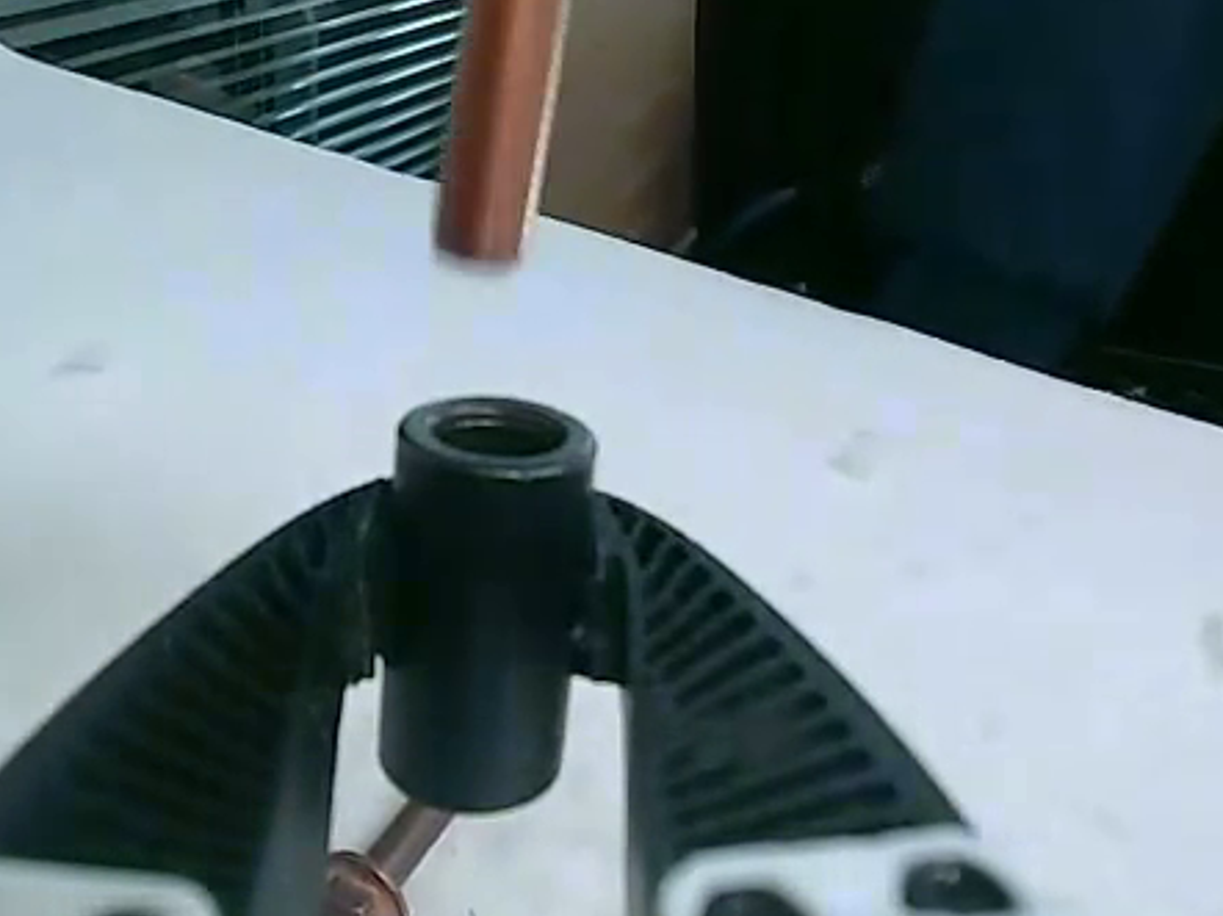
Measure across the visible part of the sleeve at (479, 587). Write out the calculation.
Physical size ≈ 4.1 cm
Opposite edges: (461, 813), (495, 396)
Size in the image = √((495 - 461)² + (813 - 396)²) = 418 px
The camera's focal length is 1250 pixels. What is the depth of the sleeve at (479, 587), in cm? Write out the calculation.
Distance from the camera = focal length × physical size / size in the image = 1250 × 4.1 / 418 = 12.3 cm
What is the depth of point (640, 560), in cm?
11.7
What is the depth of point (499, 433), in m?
0.12
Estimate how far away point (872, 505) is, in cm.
40.0
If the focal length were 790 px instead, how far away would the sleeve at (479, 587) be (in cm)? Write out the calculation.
Distance from the camera = focal length × physical size / size in the image = 790 × 4.1 / 418 = 7.7 cm
